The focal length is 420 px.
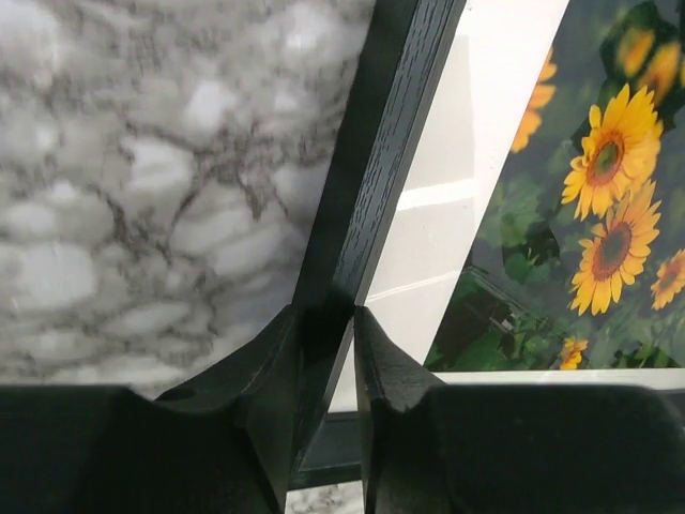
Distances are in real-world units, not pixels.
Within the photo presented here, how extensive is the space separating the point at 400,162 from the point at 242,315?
0.079m

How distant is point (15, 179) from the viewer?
0.363ft

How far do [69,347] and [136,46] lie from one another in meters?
0.094

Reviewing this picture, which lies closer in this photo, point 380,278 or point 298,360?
point 298,360

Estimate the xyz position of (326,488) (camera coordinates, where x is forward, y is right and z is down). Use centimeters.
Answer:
(21.6, -1.0, 11.7)

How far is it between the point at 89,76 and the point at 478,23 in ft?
0.405

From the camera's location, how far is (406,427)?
44 mm

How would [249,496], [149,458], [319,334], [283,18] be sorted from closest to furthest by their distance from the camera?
[149,458] < [249,496] < [283,18] < [319,334]

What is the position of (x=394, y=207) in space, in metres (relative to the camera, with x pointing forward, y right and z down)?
(0.142, 0.016, -0.019)

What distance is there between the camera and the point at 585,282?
22.7cm

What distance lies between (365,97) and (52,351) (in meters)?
0.128

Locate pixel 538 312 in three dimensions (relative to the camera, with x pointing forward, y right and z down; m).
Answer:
(0.222, 0.102, 0.027)

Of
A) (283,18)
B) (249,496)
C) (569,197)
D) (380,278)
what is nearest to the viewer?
(249,496)

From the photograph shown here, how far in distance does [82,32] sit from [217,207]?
5.7 centimetres

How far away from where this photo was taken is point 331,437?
7.22 inches

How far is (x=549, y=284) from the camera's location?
216 mm

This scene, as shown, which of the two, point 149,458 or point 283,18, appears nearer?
point 149,458

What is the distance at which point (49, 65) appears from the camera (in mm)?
105

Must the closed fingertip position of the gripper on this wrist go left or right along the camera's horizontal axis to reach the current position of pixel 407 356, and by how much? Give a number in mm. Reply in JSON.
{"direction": "right", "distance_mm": 21}

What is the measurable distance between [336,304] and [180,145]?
7.1 centimetres

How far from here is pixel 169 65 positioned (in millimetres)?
115

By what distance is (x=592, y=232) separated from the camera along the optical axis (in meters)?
0.212

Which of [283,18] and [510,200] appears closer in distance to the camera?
[283,18]

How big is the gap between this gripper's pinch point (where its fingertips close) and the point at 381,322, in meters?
0.040

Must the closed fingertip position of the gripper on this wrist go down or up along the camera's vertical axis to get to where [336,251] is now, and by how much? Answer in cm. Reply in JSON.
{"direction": "up", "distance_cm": 2.3}

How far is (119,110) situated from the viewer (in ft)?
0.375

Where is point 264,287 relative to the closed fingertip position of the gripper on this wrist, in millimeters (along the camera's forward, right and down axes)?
(6, -23, -9)
